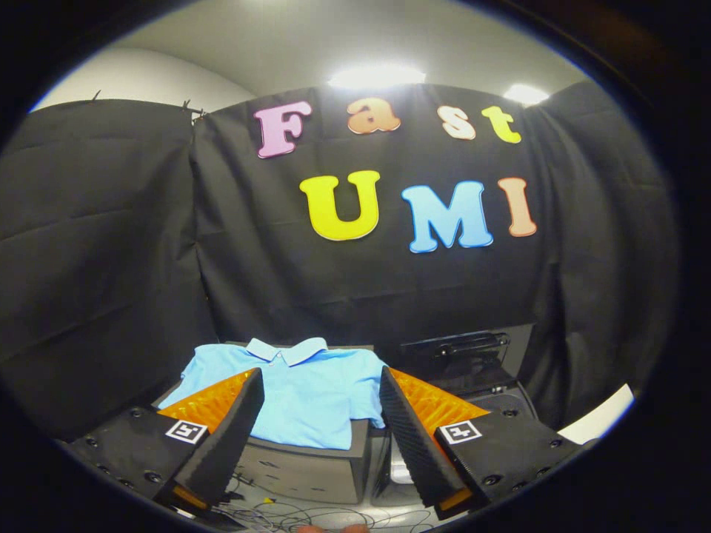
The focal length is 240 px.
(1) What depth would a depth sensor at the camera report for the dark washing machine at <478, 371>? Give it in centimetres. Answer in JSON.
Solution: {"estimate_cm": 45.3}
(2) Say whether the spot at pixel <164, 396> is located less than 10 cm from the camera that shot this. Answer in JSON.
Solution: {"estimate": false}
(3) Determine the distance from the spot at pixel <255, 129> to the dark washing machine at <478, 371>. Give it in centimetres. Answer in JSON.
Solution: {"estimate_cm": 129.4}
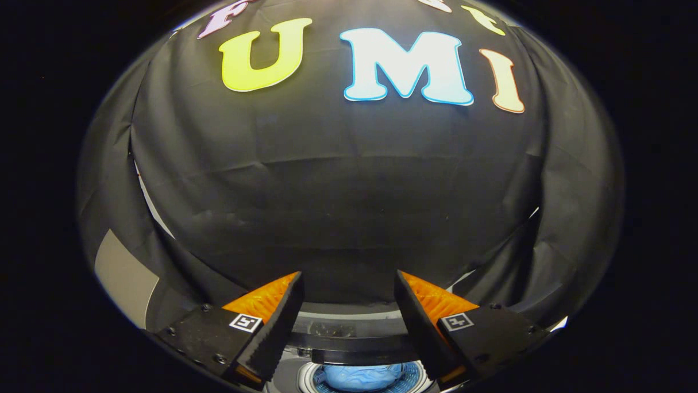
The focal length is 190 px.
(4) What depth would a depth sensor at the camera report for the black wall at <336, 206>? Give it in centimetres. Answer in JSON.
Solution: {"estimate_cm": 61.7}
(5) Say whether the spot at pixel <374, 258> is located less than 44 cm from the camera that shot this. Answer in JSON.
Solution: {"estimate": false}
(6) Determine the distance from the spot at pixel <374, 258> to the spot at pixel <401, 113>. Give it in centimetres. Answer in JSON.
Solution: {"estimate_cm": 59.2}
